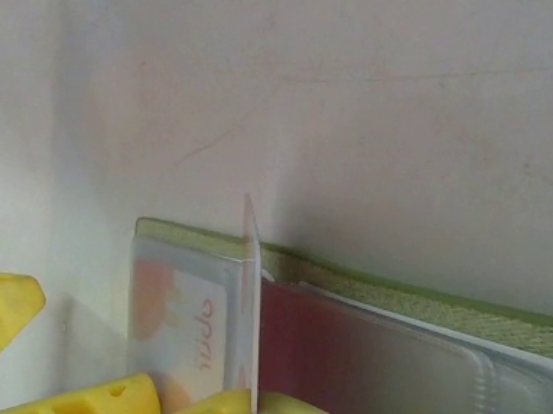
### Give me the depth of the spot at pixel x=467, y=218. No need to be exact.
From the look of it, the spot at pixel x=467, y=218 is 10 cm from the camera.

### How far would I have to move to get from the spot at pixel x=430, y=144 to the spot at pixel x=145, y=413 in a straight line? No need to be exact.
As the crow flies, the spot at pixel x=430, y=144 to the spot at pixel x=145, y=413 is 10 cm.

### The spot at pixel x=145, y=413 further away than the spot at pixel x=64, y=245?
No

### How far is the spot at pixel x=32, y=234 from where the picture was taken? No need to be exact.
The photo places the spot at pixel x=32, y=234 at a depth of 29 cm.

